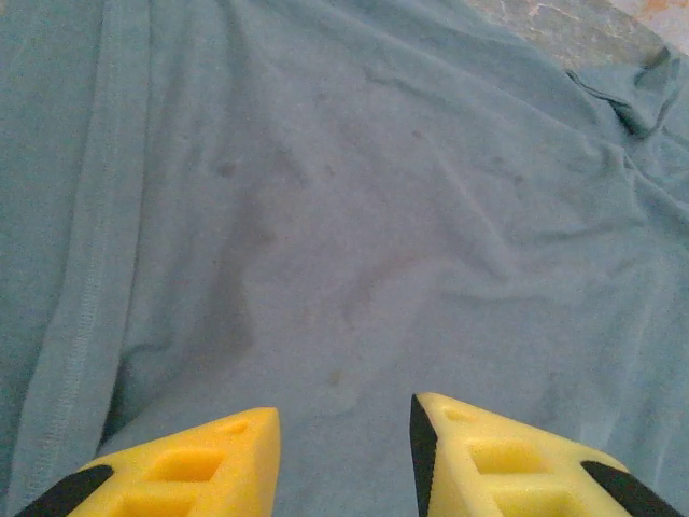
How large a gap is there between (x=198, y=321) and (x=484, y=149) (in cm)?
25.8

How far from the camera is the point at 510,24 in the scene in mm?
396

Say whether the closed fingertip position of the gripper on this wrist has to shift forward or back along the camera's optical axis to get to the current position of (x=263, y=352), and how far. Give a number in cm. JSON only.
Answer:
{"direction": "forward", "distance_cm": 14.9}

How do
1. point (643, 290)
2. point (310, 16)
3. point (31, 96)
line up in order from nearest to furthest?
point (31, 96) → point (310, 16) → point (643, 290)

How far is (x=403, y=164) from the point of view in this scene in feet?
1.020

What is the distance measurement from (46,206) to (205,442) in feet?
0.673

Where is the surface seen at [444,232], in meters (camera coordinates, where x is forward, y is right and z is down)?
(0.310, 0.077, -0.020)

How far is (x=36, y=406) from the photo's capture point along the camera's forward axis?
0.651 feet

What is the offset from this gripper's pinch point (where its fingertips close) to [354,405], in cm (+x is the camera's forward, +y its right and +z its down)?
(16.1, 0.8, 5.3)

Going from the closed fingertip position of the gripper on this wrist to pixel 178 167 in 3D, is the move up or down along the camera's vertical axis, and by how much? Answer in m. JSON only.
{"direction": "up", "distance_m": 0.089}

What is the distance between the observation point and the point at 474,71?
362mm

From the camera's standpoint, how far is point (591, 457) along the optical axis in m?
0.064

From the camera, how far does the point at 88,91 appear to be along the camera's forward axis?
241 mm

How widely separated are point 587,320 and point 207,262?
0.982ft

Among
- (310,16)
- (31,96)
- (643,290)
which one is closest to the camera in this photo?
(31,96)

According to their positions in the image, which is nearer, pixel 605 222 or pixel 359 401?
pixel 359 401

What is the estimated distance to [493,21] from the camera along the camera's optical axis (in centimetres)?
38.8

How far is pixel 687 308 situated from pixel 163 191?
463mm

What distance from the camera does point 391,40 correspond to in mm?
335

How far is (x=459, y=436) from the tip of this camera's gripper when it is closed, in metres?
0.030

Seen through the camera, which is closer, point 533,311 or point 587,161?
point 533,311

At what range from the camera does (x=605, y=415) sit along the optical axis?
0.325 meters

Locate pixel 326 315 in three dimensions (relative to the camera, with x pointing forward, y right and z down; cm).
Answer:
(26.2, -0.8, 3.4)

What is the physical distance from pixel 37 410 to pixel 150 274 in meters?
0.082

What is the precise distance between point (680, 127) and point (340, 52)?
40.4cm

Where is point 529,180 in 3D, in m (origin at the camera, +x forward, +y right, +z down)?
(0.356, 0.160, -0.067)

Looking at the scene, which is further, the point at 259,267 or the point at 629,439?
the point at 629,439
